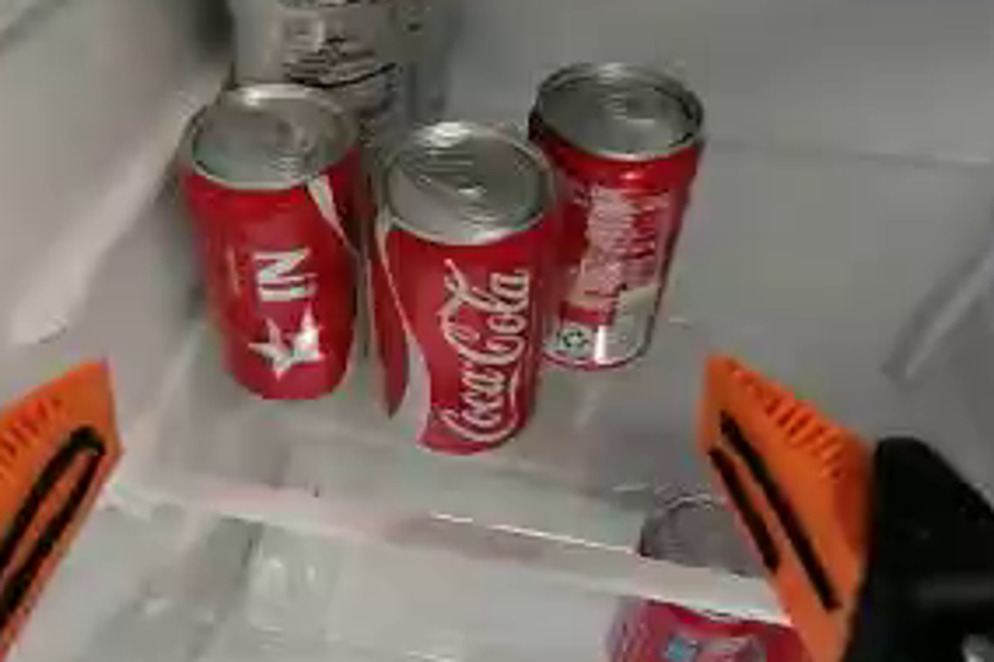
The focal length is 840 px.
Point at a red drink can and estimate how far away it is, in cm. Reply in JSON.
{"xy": [463, 208], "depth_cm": 23.4}
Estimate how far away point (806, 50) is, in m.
0.410
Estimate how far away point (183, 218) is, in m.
0.310
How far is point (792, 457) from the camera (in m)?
0.149
